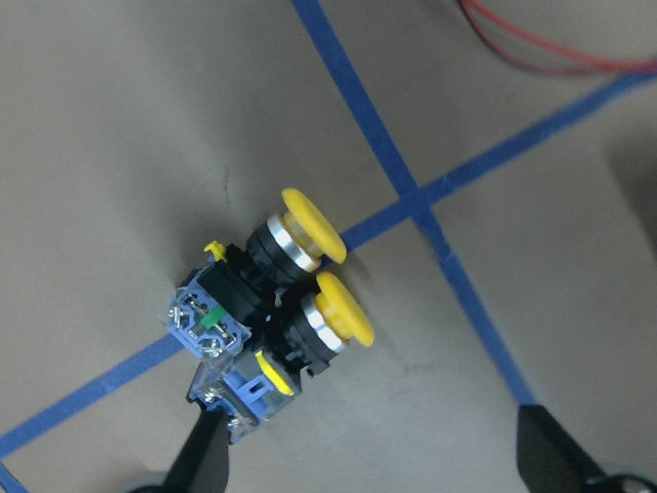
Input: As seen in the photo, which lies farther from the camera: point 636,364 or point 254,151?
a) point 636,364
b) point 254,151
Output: a
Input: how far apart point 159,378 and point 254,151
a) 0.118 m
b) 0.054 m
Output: a
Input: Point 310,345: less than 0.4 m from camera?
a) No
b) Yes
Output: b
